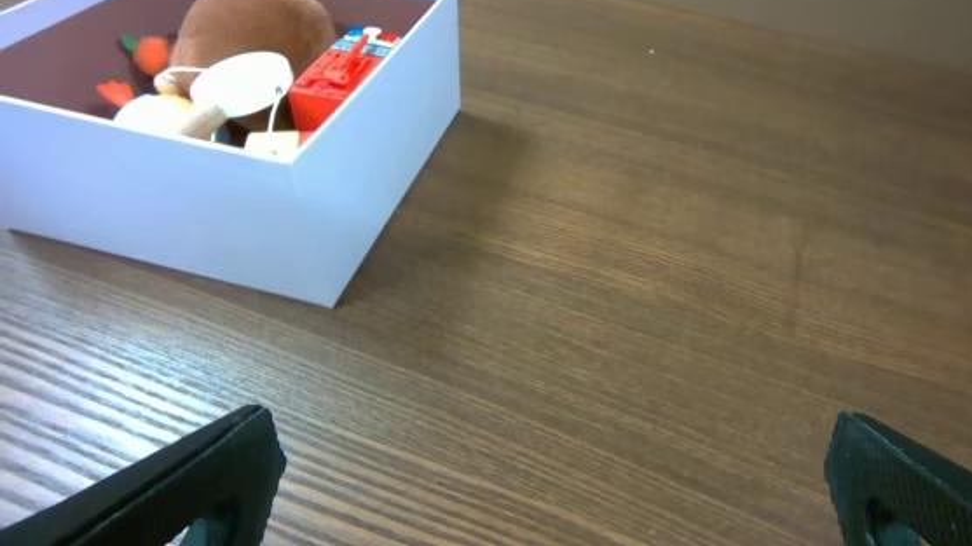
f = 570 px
Horizontally, the brown plush is offset from the gripper to the left.
The camera is separated from the brown plush by 317 mm.
